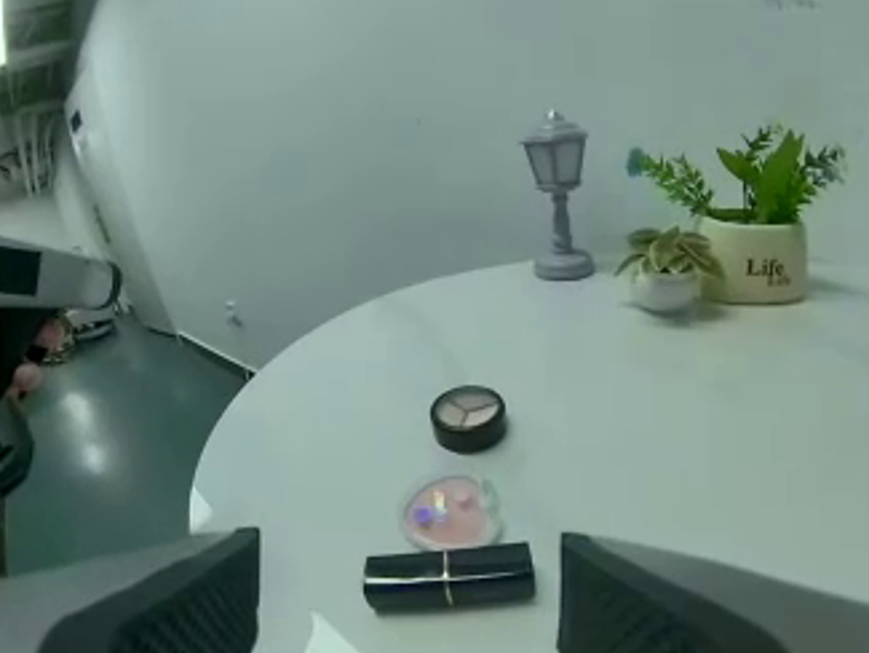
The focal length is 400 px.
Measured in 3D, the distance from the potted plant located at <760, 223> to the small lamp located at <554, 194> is 0.226 m.
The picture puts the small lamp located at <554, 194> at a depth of 0.449 m.
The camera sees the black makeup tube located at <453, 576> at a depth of 0.158 m.
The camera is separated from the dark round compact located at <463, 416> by 0.254 m.
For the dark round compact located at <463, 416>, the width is 0.047 m.
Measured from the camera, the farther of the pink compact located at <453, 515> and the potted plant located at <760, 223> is the potted plant.
